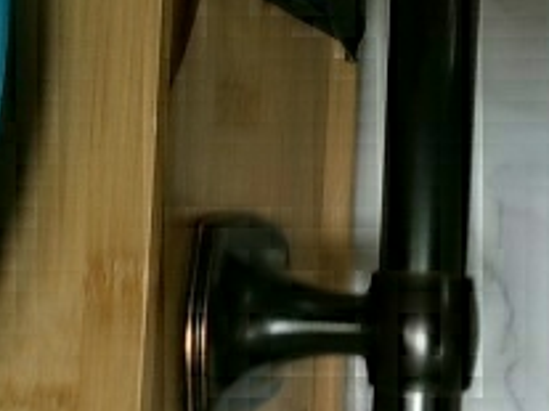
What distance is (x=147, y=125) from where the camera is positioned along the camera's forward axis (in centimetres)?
17.0

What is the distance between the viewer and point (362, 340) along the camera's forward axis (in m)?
0.193

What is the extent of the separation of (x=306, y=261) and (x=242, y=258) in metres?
0.056

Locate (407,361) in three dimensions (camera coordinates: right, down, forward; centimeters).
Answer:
(3.0, 3.6, 18.5)

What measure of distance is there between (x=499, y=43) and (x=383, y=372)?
5.38 inches

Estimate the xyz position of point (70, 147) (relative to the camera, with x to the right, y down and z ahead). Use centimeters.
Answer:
(-4.1, -1.2, 17.6)

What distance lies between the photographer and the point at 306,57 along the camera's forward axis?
24.9 centimetres

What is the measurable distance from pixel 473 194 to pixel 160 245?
136 mm

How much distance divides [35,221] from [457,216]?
0.092 m

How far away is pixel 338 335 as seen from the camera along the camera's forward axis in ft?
0.640

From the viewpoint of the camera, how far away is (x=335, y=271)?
0.271 metres

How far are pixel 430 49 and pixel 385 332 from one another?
6.7 cm

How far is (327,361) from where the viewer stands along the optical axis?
275mm

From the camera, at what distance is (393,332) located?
0.187 metres

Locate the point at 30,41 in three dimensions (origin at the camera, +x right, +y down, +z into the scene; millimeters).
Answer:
(-50, -34, 180)

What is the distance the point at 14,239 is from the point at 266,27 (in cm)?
8.8

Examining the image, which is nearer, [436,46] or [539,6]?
[436,46]

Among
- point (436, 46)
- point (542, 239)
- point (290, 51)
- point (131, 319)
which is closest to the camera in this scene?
point (131, 319)

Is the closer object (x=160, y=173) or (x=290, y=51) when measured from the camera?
(x=160, y=173)

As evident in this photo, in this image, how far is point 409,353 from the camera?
18.5 centimetres

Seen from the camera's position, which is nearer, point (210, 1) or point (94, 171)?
point (94, 171)

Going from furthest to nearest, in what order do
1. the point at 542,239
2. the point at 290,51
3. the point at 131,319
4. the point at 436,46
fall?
the point at 542,239, the point at 290,51, the point at 436,46, the point at 131,319

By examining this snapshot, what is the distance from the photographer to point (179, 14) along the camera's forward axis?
7.12 inches
